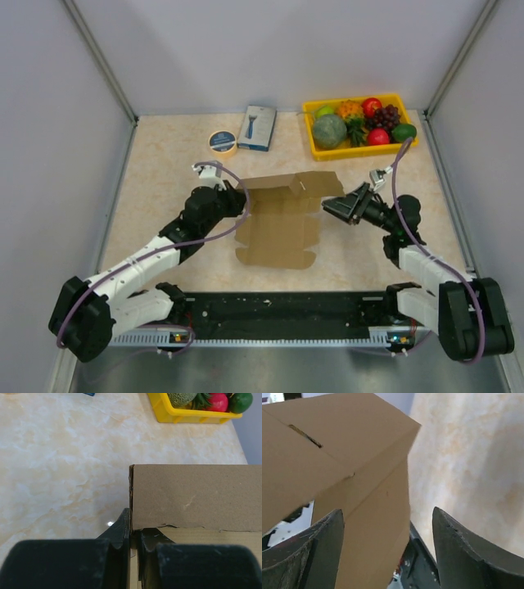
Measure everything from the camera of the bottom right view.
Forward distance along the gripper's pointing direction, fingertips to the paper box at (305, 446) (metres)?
0.047m

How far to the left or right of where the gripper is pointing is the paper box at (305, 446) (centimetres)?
left by 5.7cm

